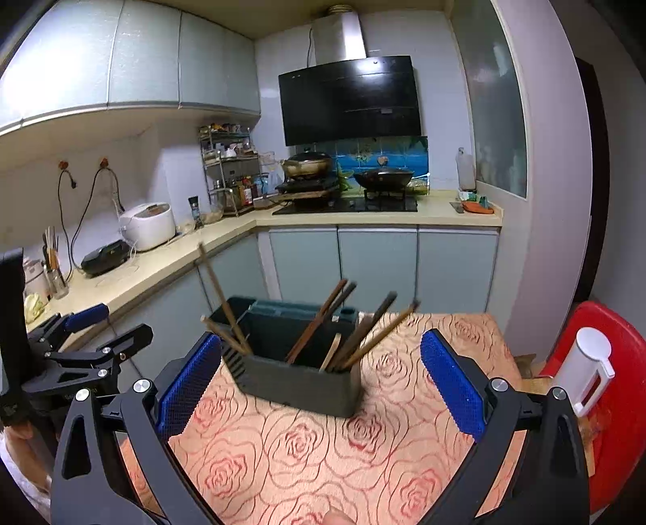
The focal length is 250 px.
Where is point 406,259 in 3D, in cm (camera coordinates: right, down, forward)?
(38.6, -2.8, 108.1)

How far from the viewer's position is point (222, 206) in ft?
4.63

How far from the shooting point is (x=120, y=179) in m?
1.01

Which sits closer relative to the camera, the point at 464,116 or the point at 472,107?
the point at 472,107

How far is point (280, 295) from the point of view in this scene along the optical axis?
55.83 inches

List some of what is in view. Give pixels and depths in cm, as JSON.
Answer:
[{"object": "sticks", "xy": [315, 322], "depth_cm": 28.8}]

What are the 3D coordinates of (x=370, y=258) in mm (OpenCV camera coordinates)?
(227, -32, 1142)

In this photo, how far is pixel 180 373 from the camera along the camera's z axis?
7.5 cm

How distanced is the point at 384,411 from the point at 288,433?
0.15 meters

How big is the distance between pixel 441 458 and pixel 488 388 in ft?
0.98

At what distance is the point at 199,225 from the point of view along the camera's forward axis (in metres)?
1.25

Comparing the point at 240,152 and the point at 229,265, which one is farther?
the point at 240,152

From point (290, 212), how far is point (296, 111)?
2.283ft

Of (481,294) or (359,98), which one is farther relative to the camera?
(359,98)

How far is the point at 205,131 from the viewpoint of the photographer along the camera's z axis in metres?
1.22

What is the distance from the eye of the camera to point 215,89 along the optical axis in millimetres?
1083

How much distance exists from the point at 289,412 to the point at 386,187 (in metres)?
1.11

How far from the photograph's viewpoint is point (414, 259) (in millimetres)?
1070
